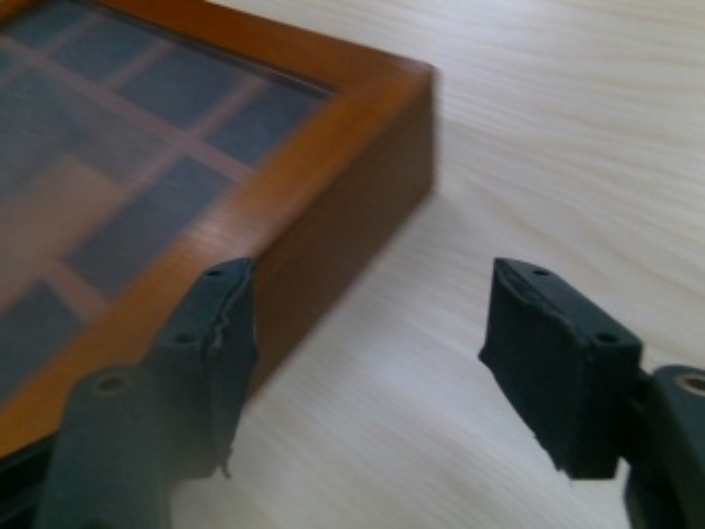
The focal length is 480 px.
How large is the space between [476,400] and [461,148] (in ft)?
0.386

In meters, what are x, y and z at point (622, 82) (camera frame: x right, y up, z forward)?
(0.128, 0.087, 0.233)

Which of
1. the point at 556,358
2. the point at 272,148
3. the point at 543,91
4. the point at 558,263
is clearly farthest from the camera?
the point at 543,91

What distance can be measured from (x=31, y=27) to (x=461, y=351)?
27.2 cm

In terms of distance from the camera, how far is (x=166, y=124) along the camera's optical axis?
18.2cm

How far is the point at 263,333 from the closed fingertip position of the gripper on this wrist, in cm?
5.8

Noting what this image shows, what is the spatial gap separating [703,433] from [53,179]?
0.660 ft

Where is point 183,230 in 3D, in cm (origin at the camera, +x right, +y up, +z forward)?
(-5.4, 1.1, 15.1)

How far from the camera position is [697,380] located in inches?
2.70

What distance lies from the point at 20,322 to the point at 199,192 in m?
0.067

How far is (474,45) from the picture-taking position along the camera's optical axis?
0.871ft

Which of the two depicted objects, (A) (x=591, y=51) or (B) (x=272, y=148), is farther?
(A) (x=591, y=51)

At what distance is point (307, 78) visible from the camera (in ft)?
0.583

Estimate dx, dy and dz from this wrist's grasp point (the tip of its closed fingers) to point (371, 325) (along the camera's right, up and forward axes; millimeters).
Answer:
(4, -14, 69)

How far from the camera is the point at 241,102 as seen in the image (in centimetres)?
18.1

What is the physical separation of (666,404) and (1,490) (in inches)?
3.50

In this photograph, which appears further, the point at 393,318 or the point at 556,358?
the point at 393,318

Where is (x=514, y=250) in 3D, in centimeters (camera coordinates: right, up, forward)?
(6.3, 0.6, 19.1)

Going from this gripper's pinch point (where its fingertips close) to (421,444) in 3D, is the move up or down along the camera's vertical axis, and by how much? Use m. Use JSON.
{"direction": "down", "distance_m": 0.050}

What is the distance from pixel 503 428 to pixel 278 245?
3.63 inches

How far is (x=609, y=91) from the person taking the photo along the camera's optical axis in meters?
0.231

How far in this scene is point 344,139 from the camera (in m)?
0.158

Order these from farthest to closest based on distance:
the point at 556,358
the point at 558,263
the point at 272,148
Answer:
the point at 558,263
the point at 272,148
the point at 556,358

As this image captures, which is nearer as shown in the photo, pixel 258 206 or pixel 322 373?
pixel 258 206

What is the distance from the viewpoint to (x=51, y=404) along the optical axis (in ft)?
0.326

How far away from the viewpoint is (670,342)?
0.163 meters

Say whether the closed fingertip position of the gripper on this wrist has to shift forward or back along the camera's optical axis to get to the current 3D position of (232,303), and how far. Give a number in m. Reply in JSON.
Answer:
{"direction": "back", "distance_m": 0.031}
